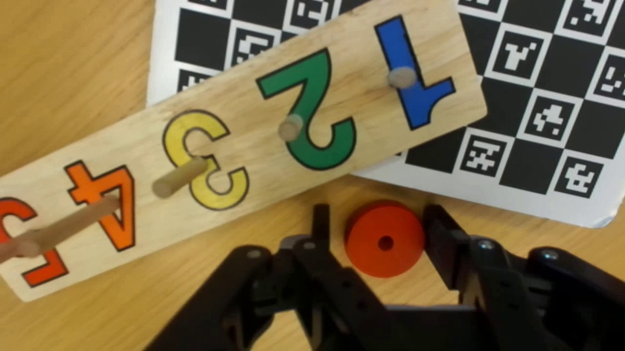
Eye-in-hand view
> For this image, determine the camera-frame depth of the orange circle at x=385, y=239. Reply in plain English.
The orange circle at x=385, y=239 is at a depth of 167 millimetres.
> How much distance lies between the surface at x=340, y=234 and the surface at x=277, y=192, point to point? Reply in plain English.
The segment joining the surface at x=340, y=234 and the surface at x=277, y=192 has a length of 45 millimetres.
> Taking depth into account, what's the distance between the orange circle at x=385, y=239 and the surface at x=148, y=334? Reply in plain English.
The distance separating the orange circle at x=385, y=239 and the surface at x=148, y=334 is roughly 129 millimetres.
